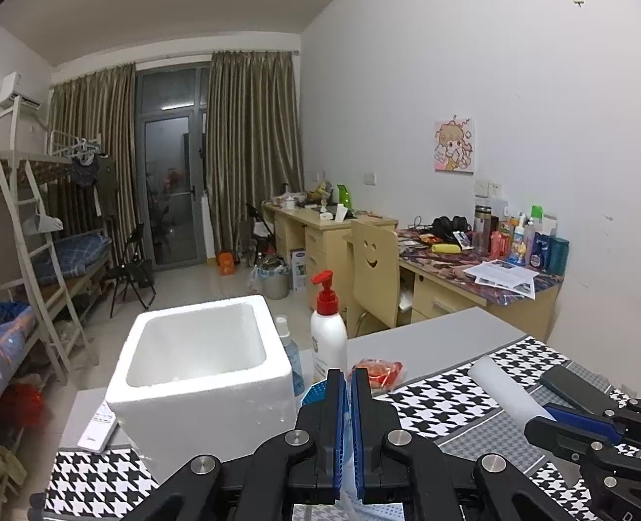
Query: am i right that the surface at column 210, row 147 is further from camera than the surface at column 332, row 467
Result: yes
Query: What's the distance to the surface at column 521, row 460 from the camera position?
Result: about 0.8 feet
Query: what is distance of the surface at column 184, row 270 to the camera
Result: about 11.6 feet
